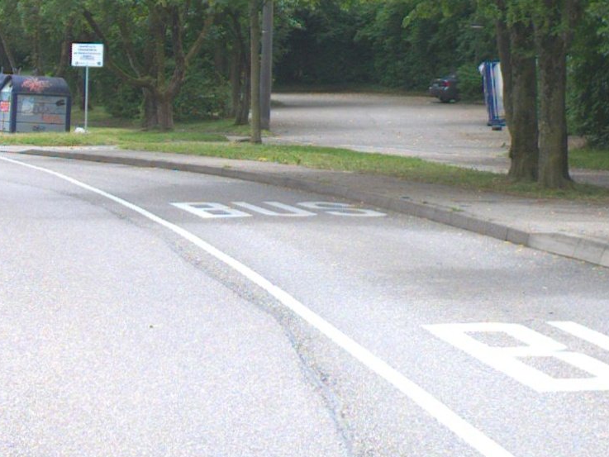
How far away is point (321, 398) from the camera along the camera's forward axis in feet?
45.1

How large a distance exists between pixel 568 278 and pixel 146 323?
490cm

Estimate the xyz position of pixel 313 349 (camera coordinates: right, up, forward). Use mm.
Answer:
(49, -686, 16127)

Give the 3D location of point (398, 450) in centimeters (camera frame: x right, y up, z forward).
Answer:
(39, -91, 1174)

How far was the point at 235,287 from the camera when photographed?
20.7 m

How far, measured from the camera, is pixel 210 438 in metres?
12.2

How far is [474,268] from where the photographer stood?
74.2ft

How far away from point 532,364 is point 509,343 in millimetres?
1090

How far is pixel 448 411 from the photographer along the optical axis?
43.3 feet

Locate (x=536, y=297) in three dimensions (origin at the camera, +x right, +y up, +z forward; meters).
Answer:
(1.61, -0.47, 19.75)

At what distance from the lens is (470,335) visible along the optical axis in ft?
56.1

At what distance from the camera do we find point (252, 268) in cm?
2264

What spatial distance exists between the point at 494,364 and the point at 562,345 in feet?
3.69

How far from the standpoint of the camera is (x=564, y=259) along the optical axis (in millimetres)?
23803

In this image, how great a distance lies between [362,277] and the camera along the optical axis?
21.7 meters

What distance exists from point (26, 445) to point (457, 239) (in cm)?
1519

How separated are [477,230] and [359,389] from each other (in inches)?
561
